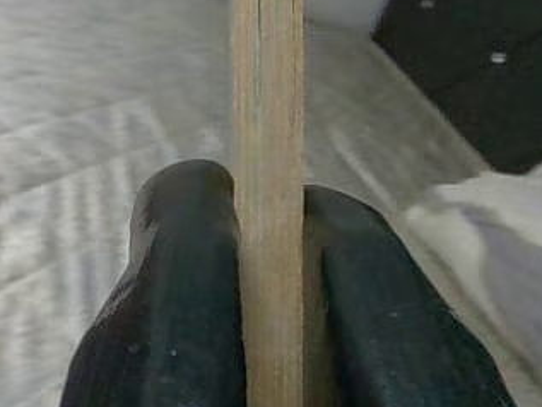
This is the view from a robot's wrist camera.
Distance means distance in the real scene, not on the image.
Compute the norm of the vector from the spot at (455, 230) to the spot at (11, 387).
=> Approximately 60.1 cm
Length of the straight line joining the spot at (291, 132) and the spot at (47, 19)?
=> Approximately 109.0 cm
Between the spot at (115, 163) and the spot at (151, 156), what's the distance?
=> Approximately 5.7 cm
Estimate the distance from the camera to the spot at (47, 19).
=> Approximately 106.9 cm
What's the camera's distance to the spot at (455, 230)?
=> Approximately 92.3 cm
